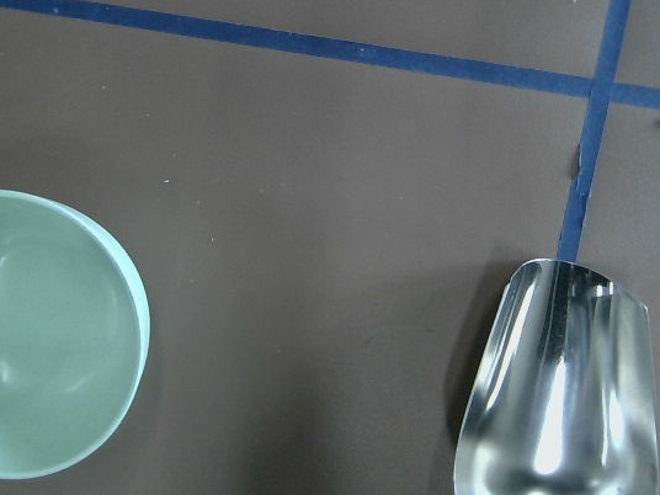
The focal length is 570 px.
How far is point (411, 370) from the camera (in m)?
0.305
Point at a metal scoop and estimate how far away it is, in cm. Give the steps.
Location: (560, 384)
Endpoints: (475, 377), (653, 377)
Size in the image = 653 − 475 = 178 px
True size ≈ 8.9 cm
Depth = focal length × true size ÷ size in the image = 570 × 8.9 ÷ 178 = 28.5 cm
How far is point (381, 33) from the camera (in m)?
0.294
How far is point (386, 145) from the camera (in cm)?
29.8
